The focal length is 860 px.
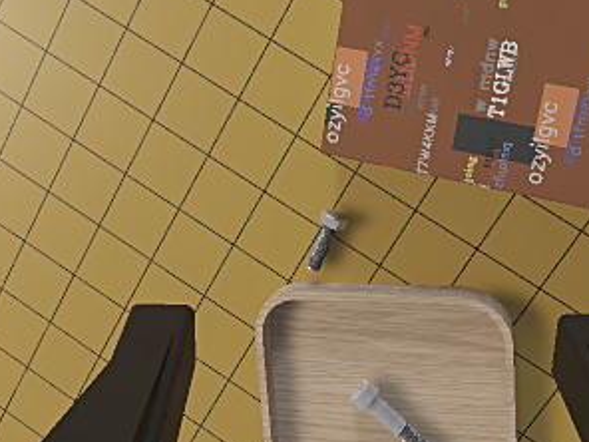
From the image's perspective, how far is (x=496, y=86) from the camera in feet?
1.260

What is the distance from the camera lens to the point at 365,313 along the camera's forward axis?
46.7cm

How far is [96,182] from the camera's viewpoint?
492mm

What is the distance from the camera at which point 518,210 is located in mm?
432

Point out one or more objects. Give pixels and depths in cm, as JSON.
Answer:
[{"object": "tray", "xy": [414, 369], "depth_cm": 46.9}, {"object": "book", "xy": [546, 58], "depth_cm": 37.5}, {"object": "bolt", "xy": [325, 237], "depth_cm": 45.4}]

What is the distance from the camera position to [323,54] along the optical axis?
0.435 meters

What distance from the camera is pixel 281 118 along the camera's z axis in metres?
0.451
